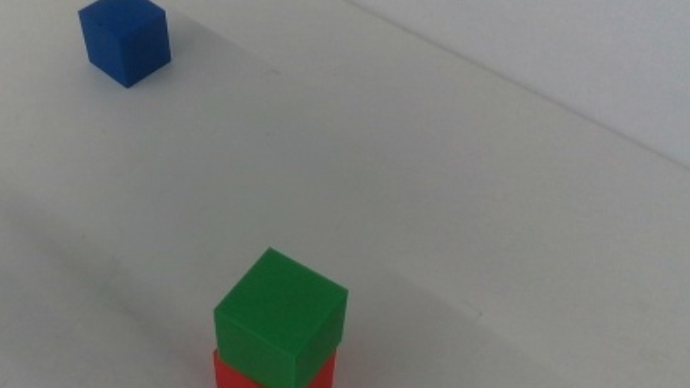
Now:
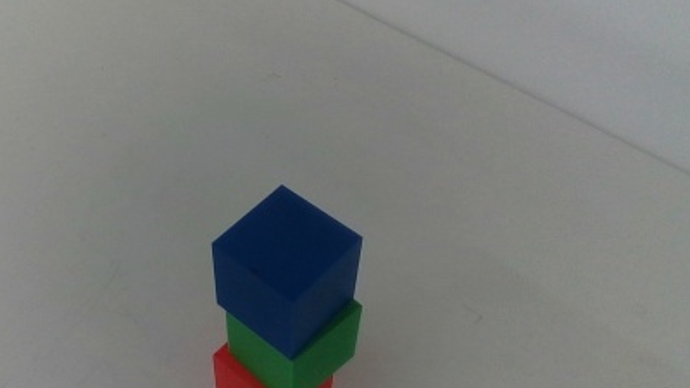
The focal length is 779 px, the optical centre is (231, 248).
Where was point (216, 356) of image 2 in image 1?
[215, 353]
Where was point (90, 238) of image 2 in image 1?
[90, 236]
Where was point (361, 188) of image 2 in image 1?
[360, 185]
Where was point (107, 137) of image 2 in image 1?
[107, 135]
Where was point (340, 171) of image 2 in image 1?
[339, 168]
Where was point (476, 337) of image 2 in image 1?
[476, 333]
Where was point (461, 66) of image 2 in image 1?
[460, 62]
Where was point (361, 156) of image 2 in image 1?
[360, 152]
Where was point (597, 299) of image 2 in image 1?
[596, 294]
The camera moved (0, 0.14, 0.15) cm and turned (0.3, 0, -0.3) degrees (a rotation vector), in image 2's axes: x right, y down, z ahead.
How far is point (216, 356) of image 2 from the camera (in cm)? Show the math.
Same point in image 1: (215, 353)
Lens distortion: small
Corrected for the turn = (215, 353) rotated by (-0.3, 0, 0.3) degrees = (214, 357)
Parallax in x = 214 - 216 = -2 px, too small to triangulate
Estimated depth ≈ 43.3 cm
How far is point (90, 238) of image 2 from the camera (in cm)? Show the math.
Same point in image 1: (90, 236)
Lens distortion: small
Corrected for the turn = (90, 236) rotated by (-0.3, 0, 0.3) degrees = (90, 239)
Parallax in y = 239 - 238 = 1 px, too small to triangulate
Estimated depth ≈ 55.2 cm
